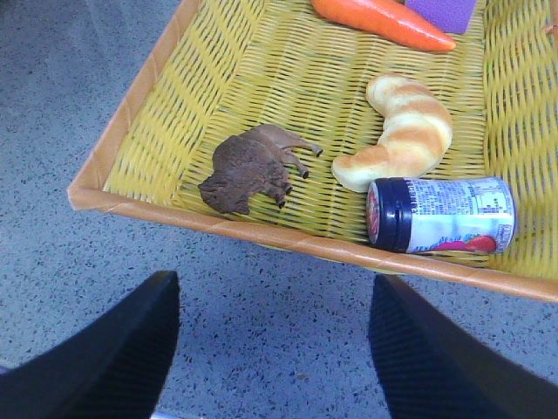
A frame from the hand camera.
Question: From the camera's point of view, is the dark lid at <397, 216> or the spot at <542, 120> farther away?
Answer: Probably the spot at <542, 120>.

Question: From the camera's point of view, is the spot at <187, 318> or the spot at <101, 74> farther away?
Answer: Probably the spot at <101, 74>.

Question: From the camera's point of view, is the spot at <78, 388> or the spot at <538, 134> farther away?
Answer: Probably the spot at <538, 134>.

